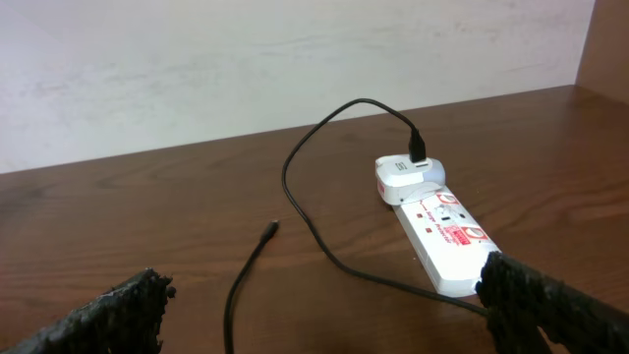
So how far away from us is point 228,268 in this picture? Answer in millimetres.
Roughly 329 millimetres.
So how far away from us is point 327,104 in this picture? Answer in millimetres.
Roughly 597 millimetres.
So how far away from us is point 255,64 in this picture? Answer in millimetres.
Roughly 551 millimetres.
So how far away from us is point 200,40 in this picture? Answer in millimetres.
Roughly 525 millimetres.
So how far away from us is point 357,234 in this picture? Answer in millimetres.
Roughly 345 millimetres.
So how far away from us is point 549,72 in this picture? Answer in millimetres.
Roughly 596 millimetres.
